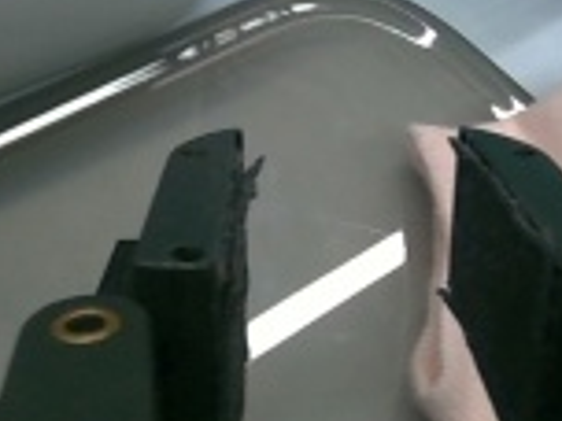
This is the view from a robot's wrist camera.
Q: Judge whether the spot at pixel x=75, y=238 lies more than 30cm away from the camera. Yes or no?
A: no
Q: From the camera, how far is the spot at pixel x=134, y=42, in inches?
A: Estimated at 7.0in.
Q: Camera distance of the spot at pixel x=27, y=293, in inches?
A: Looks like 5.7in.
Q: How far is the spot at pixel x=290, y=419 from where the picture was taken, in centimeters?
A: It's 14.1cm away.
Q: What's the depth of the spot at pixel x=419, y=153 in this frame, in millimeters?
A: 174mm, roughly.
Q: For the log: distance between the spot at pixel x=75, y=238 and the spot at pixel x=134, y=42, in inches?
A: approx 2.0in
